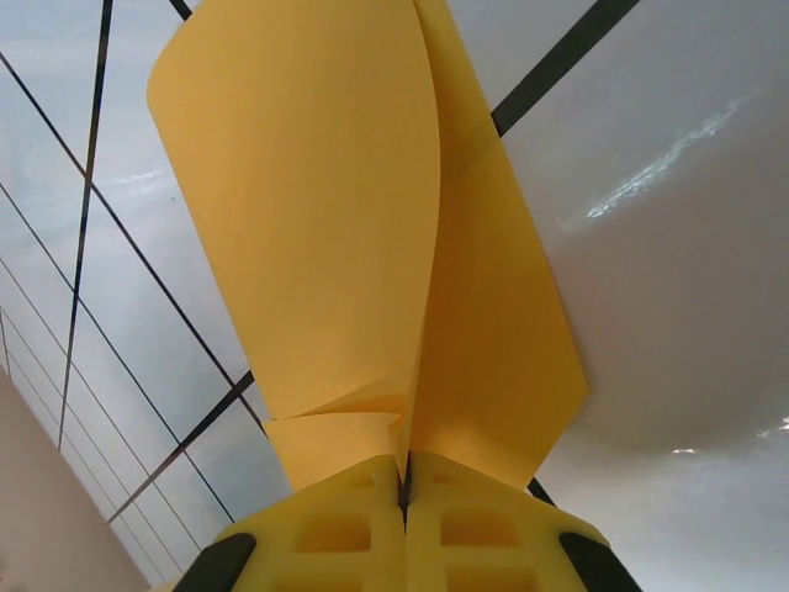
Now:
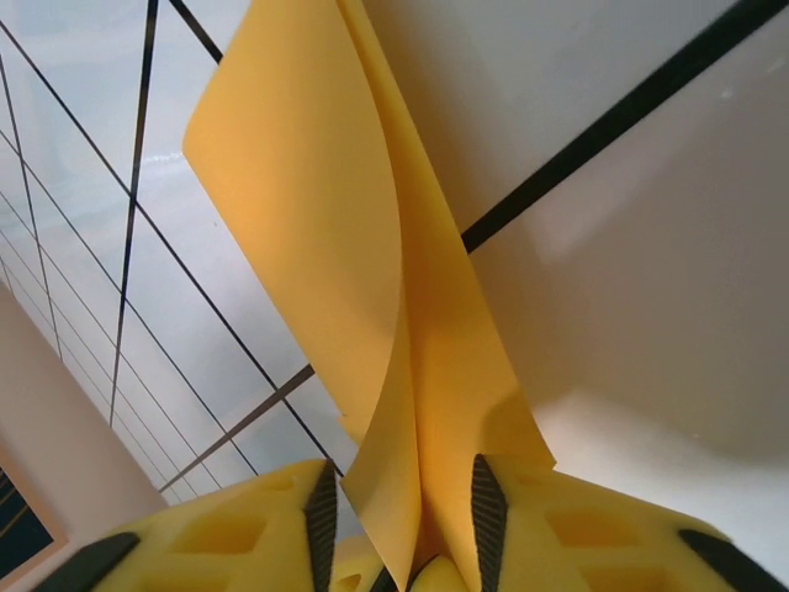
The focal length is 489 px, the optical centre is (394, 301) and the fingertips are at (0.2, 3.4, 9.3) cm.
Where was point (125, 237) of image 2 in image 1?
[79, 225]
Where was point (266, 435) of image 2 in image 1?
[222, 442]
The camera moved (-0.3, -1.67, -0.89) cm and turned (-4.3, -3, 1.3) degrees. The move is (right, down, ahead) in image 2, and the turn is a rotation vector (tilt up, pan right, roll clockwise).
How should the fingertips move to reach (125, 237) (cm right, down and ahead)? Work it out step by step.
Same point in image 1: (79, 225)
Lens distortion: small
Corrected for the turn = (79, 225) rotated by (4.3, 3, -1.3) degrees = (108, 197)
Disparity in y = 197 − 237 = -40 px
Pixels from centre = 197 − 301 = -104 px
Depth = (focal length × move down − pixels from centre × move ahead) ÷ disparity = (489 × (-1.67) − (-104) × (-0.89)) ÷ (-40) = (-816.63 − 92.56) ÷ (-40) = -909.19 ÷ (-40) = 22.7 cm
Right of the camera ≈ -12.6 cm
Down from the camera ≈ -3.0 cm
From the fingertips = (right, down, depth) − fingertips = (-12.6, -3.0, 22.7) − (0.2, 3.4, 9.3) = (-12.8, -6.4, 13.4) cm
Between the fingers? no
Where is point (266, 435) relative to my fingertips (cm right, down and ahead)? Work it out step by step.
Same point in image 1: (222, 442)
Lens distortion: small
Corrected for the turn = (222, 442) rotated by (4.3, 3, -1.3) degrees = (256, 404)
Disparity in y = 404 − 435 = -31 px
Pixels from centre = 404 − 301 = 103 px
Depth = (focal length × move down − pixels from centre × move ahead) ÷ disparity = (489 × (-1.67) − 103 × (-0.89)) ÷ (-31) = (-816.63 − (-91.67)) ÷ (-31) = -724.96 ÷ (-31) = 23.4 cm
Right of the camera = (x − centre x) × depth ÷ focal length = (266 − 394) × 23.4 ÷ 489 = -6.1 cm
Down from the camera = (y − centre y) × depth ÷ focal length = (435 − 301) × 23.4 ÷ 489 = 6.4 cm
From the fingertips = (right, down, depth) − fingertips = (-6.1, 6.4, 23.4) − (0.2, 3.4, 9.3) = (-6.3, 3.0, 14.1) cm
Between the fingers? no
